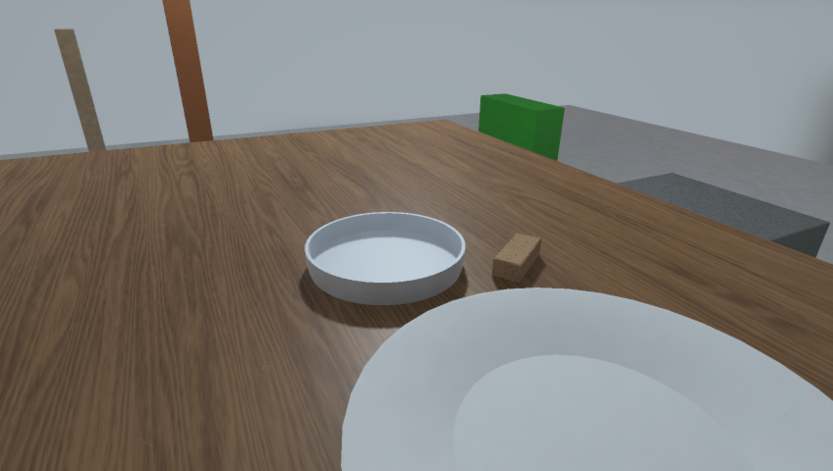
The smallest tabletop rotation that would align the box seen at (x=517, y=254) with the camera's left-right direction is 61 deg.
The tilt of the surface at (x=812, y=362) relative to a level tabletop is 0 deg.
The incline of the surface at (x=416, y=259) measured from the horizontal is 0 deg.
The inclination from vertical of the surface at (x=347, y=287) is 3 deg.
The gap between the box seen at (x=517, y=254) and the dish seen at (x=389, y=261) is 0.8 inches.
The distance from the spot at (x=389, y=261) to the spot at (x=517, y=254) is 3.7 inches.
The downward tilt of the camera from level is 25 deg.
